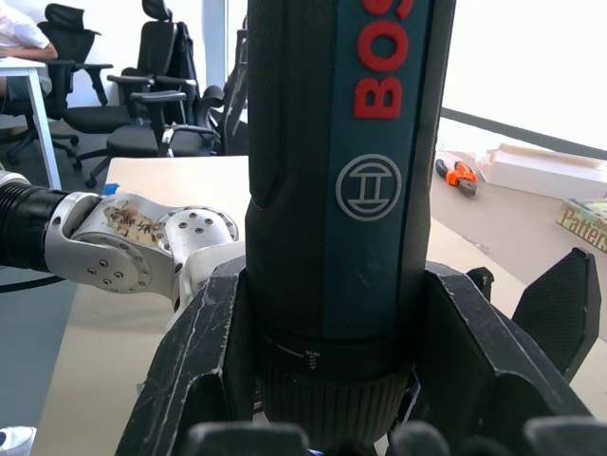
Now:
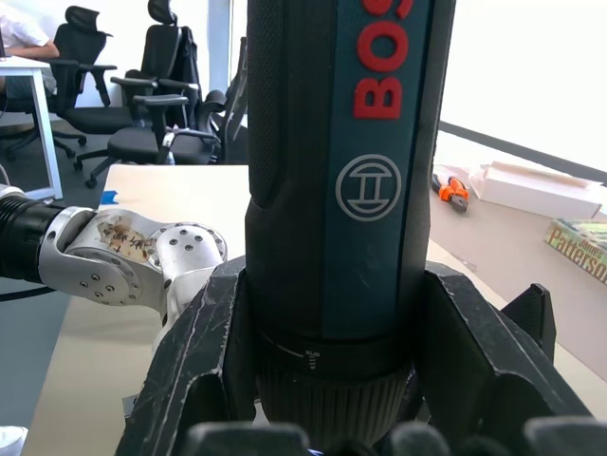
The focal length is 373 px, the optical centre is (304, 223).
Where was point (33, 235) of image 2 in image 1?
[38, 221]
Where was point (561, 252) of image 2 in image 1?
[574, 232]
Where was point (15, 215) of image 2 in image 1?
[18, 201]
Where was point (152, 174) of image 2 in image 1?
[154, 165]
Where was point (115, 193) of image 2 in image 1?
[117, 185]
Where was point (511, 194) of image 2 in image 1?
[520, 176]
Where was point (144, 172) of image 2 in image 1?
[146, 164]
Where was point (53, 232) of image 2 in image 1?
[58, 217]
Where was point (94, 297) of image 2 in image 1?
[102, 285]
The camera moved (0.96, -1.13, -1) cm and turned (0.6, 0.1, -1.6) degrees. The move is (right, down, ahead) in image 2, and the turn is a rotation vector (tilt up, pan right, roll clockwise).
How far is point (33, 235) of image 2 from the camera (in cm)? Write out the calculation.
Match in image 1: (38, 221)
Lens distortion: small
Corrected for the turn = (38, 221) rotated by (-0.6, -0.1, 1.6) degrees = (37, 217)
Parallax in y = 217 − 235 = -18 px
Pixels from centre = 217 − 223 = -6 px
Depth = (focal length × move down − pixels from centre × move ahead) ÷ parallax = (373 × (-1.13) − (-6) × (-1)) ÷ (-18) = (-421.49 − 6) ÷ (-18) = -427.49 ÷ (-18) = 23.7 cm
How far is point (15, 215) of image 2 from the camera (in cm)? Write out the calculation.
Match in image 1: (18, 201)
Lens distortion: small
Corrected for the turn = (18, 201) rotated by (-0.6, -0.1, 1.6) degrees = (18, 197)
Parallax in y = 197 − 215 = -18 px
Pixels from centre = 197 − 223 = -26 px
Depth = (focal length × move down − pixels from centre × move ahead) ÷ parallax = (373 × (-1.13) − (-26) × (-1)) ÷ (-18) = (-421.49 − 26) ÷ (-18) = -447.49 ÷ (-18) = 24.9 cm
